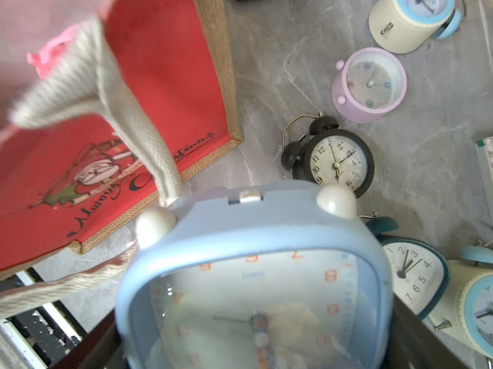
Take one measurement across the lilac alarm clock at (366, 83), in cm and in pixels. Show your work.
Actual span ≈ 8.1 cm
Opposite edges: (352, 55), (383, 114)
Apparent span = √((383 − 352)² + (114 − 55)²) = 67 px
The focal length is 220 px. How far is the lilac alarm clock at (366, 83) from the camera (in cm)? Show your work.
Distance from the camera = focal length × actual span ÷ apparent span = 220 × 8.1 ÷ 67 = 26.6 cm
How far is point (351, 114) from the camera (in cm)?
29.5
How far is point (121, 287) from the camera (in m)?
0.07
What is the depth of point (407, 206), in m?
0.30
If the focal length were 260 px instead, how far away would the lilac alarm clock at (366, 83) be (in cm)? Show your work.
Distance from the camera = focal length × actual span ÷ apparent span = 260 × 8.1 ÷ 67 = 31.4 cm
